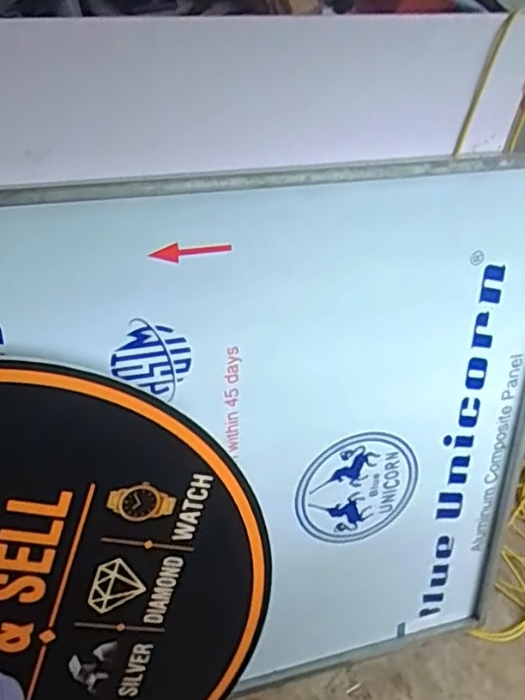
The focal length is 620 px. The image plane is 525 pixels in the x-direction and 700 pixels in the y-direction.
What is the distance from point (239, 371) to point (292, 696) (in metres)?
0.77

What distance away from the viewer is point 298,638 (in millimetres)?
1318

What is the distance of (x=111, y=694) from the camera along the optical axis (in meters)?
1.07

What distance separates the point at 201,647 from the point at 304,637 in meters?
0.30

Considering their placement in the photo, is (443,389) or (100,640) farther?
(443,389)

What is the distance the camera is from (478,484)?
1293mm

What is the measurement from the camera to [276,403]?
3.431 feet

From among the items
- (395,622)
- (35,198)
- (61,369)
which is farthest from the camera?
(395,622)

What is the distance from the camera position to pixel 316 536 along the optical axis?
1.21 meters

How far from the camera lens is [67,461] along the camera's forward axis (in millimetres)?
884

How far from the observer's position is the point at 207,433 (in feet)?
3.28

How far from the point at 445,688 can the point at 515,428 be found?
60.2 centimetres

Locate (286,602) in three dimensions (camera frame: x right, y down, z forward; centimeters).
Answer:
(4.4, 49.8, 125.7)

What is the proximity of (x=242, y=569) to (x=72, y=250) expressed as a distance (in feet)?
2.04

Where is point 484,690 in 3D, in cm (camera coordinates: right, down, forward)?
(47.3, 73.0, 140.1)

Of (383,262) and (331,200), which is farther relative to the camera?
(383,262)

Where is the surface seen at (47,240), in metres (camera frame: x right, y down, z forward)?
(-0.279, -0.142, 0.780)

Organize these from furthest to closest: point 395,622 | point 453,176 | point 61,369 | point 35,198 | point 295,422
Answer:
point 395,622
point 295,422
point 453,176
point 61,369
point 35,198

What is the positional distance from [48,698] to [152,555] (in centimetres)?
31.3

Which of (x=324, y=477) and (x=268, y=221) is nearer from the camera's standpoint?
(x=268, y=221)

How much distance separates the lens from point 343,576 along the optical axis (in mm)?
1282

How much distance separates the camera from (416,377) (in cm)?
111.4

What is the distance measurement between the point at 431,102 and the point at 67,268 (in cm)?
57.3
